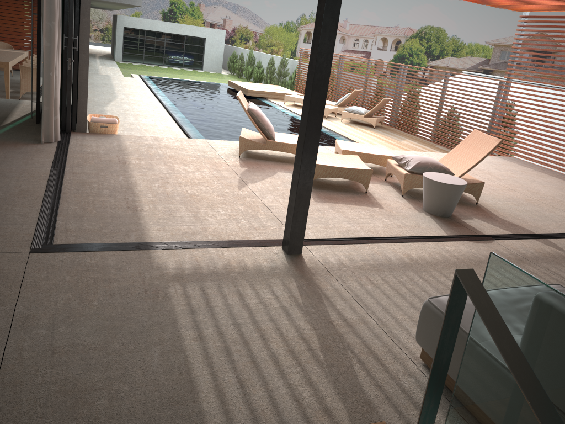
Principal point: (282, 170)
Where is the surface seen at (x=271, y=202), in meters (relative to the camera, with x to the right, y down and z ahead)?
(-0.11, 0.32, 4.96)

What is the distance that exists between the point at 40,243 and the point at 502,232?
431 cm

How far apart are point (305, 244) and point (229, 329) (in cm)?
140

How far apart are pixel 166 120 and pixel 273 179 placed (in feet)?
16.5

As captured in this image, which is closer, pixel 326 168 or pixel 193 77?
pixel 326 168

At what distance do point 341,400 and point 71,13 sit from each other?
5.75 m

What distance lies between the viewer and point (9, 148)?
18.0 ft

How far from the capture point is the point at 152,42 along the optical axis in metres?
30.9

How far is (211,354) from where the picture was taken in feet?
8.11

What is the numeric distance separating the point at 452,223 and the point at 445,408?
302 cm

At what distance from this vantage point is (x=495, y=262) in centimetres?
163

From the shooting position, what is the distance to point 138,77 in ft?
56.0

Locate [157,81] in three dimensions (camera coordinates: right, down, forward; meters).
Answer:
(-4.25, -3.03, 16.59)

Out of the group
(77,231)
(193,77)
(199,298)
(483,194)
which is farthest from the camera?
(193,77)

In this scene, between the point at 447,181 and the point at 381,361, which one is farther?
the point at 447,181

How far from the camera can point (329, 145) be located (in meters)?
9.92

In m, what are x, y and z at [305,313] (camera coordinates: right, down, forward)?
(0.14, 0.87, 2.97)

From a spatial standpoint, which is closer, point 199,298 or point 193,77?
point 199,298

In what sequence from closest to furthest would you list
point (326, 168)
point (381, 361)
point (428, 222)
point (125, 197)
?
point (381, 361), point (125, 197), point (428, 222), point (326, 168)

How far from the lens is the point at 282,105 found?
1496cm

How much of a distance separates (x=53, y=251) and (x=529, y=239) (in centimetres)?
433

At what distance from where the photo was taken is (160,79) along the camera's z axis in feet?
57.6

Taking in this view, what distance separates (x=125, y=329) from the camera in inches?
101
